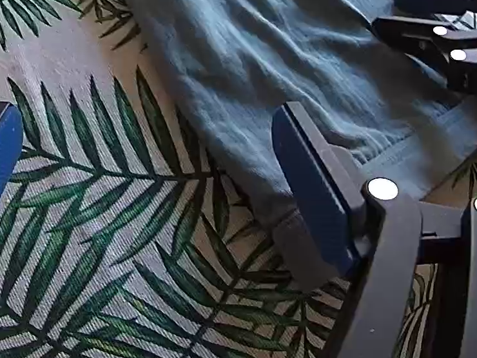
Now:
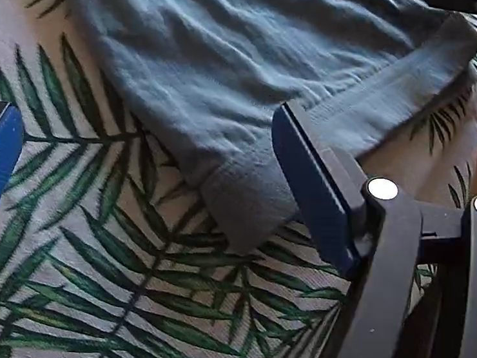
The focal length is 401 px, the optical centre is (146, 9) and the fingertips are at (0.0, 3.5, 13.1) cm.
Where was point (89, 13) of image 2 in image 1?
[168, 51]
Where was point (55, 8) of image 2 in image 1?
[129, 40]
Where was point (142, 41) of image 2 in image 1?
[221, 83]
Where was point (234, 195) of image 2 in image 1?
[307, 238]
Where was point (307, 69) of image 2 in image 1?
[369, 118]
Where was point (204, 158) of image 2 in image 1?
[280, 202]
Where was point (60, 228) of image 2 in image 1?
[134, 263]
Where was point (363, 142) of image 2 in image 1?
[419, 191]
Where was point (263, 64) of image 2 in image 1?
[330, 111]
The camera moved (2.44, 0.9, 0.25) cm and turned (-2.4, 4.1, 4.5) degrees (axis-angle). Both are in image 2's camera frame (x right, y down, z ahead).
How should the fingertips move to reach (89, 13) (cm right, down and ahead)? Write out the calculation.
Same point in image 1: (168, 51)
Lens distortion: small
Without the rotation = (168, 51) rotated by (2.4, -4.1, -4.5) degrees = (142, 33)
Shift in x = 142 - 89 = 53 px
Pixels from centre = 142 - 146 = -4 px
Depth = (focal length * move right - pixels from centre * move ahead) / shift = (401 * 2.44 - (-4) * 0.25) / 53 = (978.44 - (-1)) / 53 = 979.44 / 53 = 18.5 cm
Right of the camera = (x - centre x) * depth / focal length = (89 - 146) * 18.5 / 401 = -2.6 cm
Down from the camera = (y - centre y) * depth / focal length = (13 - 9) * 18.5 / 401 = 0.2 cm
Offset = (right, down, depth) - fingertips = (-2.6, 0.2, 18.5) - (0.0, 3.5, 13.1) = (-2.6, -3.3, 5.4) cm
Between the fingers? no
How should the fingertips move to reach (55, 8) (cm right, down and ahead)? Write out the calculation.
Same point in image 1: (129, 40)
Lens distortion: small
Without the rotation = (129, 40) rotated by (2.4, -4.1, -4.5) degrees = (102, 26)
Shift in x = 102 - 55 = 47 px
Pixels from centre = 102 - 146 = -44 px
Depth = (focal length * move right - pixels from centre * move ahead) / shift = (401 * 2.44 - (-44) * 0.25) / 47 = (978.44 - (-11)) / 47 = 989.44 / 47 = 21.1 cm
Right of the camera = (x - centre x) * depth / focal length = (55 - 146) * 21.1 / 401 = -4.8 cm
Down from the camera = (y - centre y) * depth / focal length = (8 - 9) * 21.1 / 401 = -0.1 cm
Offset = (right, down, depth) - fingertips = (-4.8, -0.1, 21.1) - (0.0, 3.5, 13.1) = (-4.8, -3.6, 8.0) cm
Between the fingers? no
